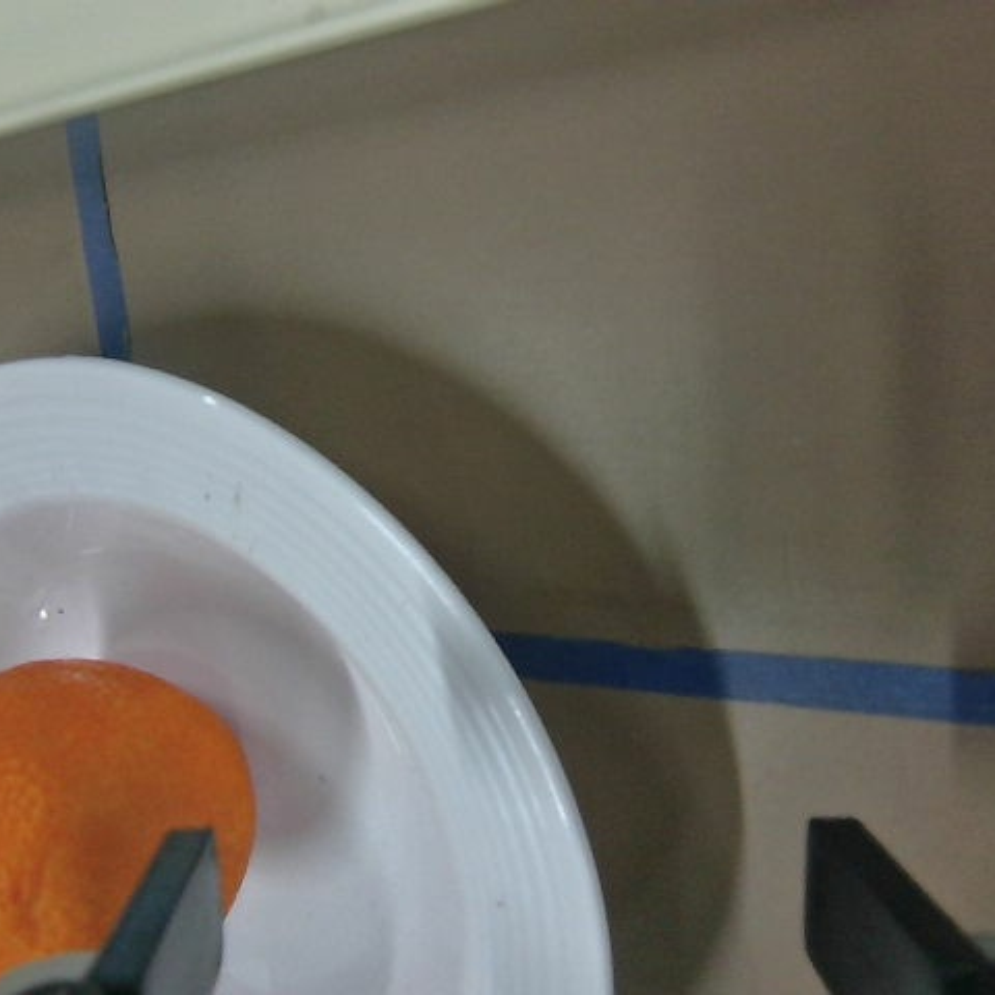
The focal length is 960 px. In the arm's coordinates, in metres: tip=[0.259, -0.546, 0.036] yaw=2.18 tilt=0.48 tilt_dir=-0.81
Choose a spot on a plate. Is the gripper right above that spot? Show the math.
Plate: pixel (73, 506)
Spot straight below the gripper: (530, 815)
Offset right in the image ≈ -0.106 m
Offset up in the image ≈ 0.049 m
Image right, in the arm's axes = (cos(yaw), sin(yaw)) = (cos(2.18), sin(2.18)) = (-0.572, 0.820)
Image up, in the arm's axes = (-sin(yaw), cos(yaw)) = (-0.820, -0.572)
Move = offset right * image right + offset up * image up = -0.106 * (-0.572, 0.820) + 0.049 * (-0.820, -0.572) = (0.020, -0.115) m
Target = tip + move = (0.259, -0.546) + (0.020, -0.115) = (0.279, -0.661) m
Distance to move = sqrt(0.020^2 + (-0.115)^2) = 0.117 m
Lined up (within 0.02 m)? 0.117 >= 0.02, so no
